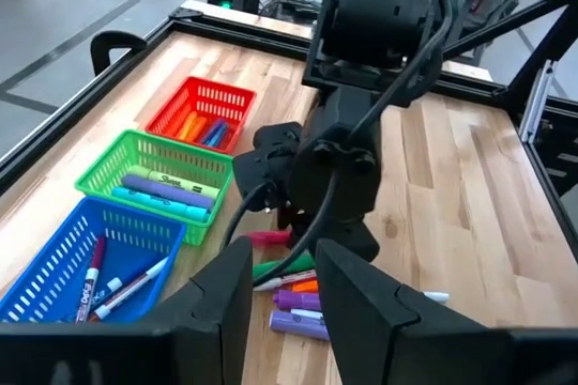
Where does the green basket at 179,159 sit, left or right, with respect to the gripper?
I'm going with left.

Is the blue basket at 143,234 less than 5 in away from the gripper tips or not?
No.

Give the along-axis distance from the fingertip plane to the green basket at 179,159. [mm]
331 mm in the pointing direction.

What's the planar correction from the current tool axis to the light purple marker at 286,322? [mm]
The gripper should go 16 mm to the right and 177 mm down.

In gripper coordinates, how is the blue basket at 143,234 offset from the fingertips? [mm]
Measured from the fingertips in the gripper's own frame, the blue basket at 143,234 lies 133 mm to the left, 109 mm down and 235 mm forward.

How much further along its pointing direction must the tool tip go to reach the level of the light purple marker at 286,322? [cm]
Roughly 17.9 cm.

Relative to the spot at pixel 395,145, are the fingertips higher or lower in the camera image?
In the camera image, the fingertips appear lower than the spot at pixel 395,145.

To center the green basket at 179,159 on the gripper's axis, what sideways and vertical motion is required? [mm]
The alignment correction needed for the green basket at 179,159 in gripper coordinates is 112 mm to the left and 52 mm down.

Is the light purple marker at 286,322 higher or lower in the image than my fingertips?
In the image, the light purple marker at 286,322 appears lower than the fingertips.

